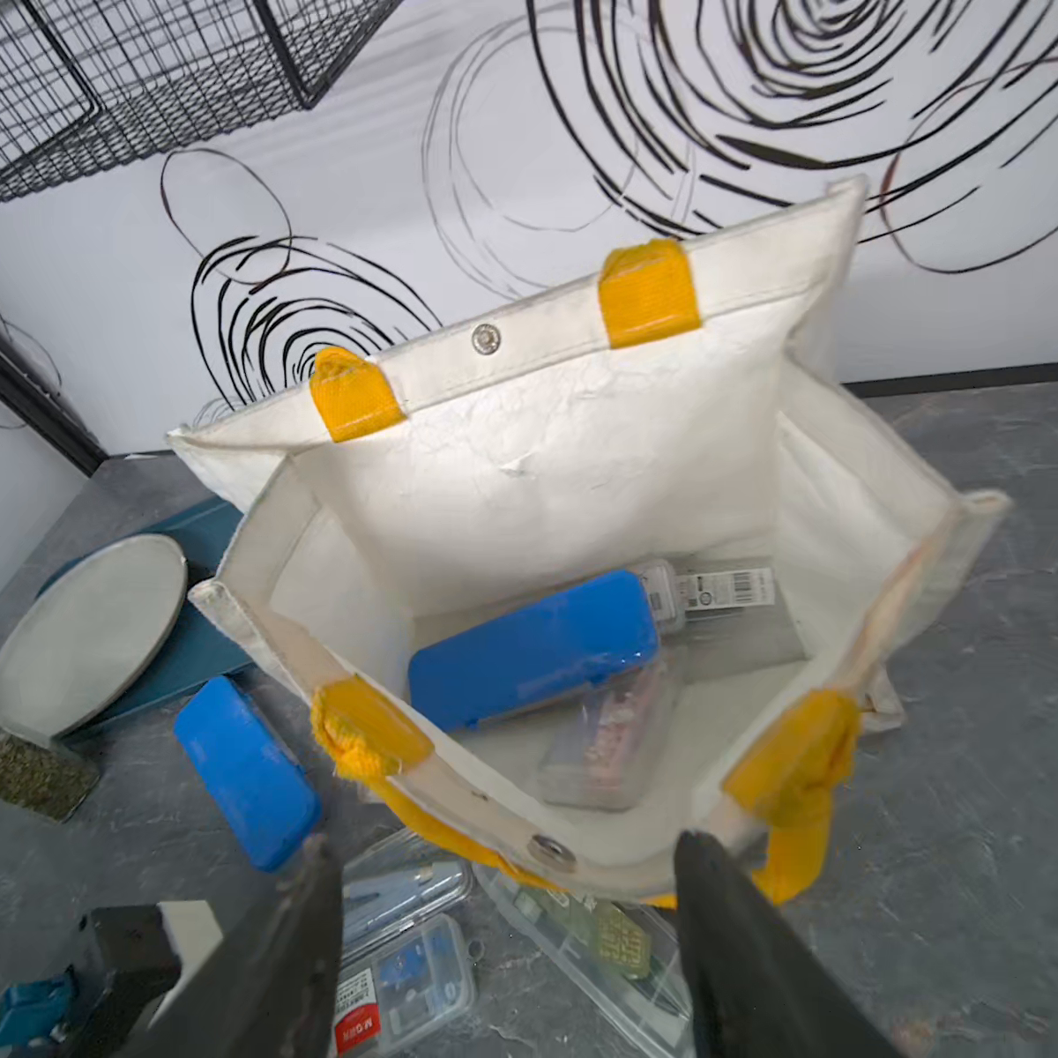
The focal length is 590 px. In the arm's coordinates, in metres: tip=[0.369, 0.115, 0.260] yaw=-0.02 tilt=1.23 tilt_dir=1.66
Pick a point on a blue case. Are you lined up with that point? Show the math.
Blue case: at (247, 769)
Spot straight below the gripper: (665, 1027)
Gap right in the picture ~ -0.261 m
Gap up in the picture ~ 0.135 m
Picture right, in the arm's axes = (cos(yaw), sin(yaw)) = (cos(-0.02), sin(-0.02)) = (1.000, -0.020)
Picture up, in the arm's axes = (-sin(yaw), cos(yaw)) = (0.020, 1.000)
Move = gap right * picture right + gap up * picture up = -0.261 * (1.000, -0.020) + 0.135 * (0.020, 1.000) = (-0.258, 0.140) m
Target = tip + move = (0.369, 0.115) + (-0.258, 0.140) = (0.111, 0.255) m
Distance to move = sqrt((-0.258)**2 + 0.140**2) = 0.294 m
Lined up (within 0.02 m)? 0.294 >= 0.02, so no
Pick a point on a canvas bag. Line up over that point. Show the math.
Canvas bag: at (458, 475)
Spot straight below the gripper: (665, 1027)
Gap right in the picture ~ -0.055 m
Gap up in the picture ~ 0.195 m
Picture right, in the arm's axes = (cos(yaw), sin(yaw)) = (cos(-0.02), sin(-0.02)) = (1.000, -0.020)
Picture up, in the arm's axes = (-sin(yaw), cos(yaw)) = (0.020, 1.000)
Move = gap right * picture right + gap up * picture up = -0.055 * (1.000, -0.020) + 0.195 * (0.020, 1.000) = (-0.051, 0.196) m
Target = tip + move = (0.369, 0.115) + (-0.051, 0.196) = (0.318, 0.311) m
Distance to move = sqrt((-0.051)**2 + 0.196**2) = 0.203 m
Lined up before the move (within 0.02 m)? 0.203 >= 0.02, so no
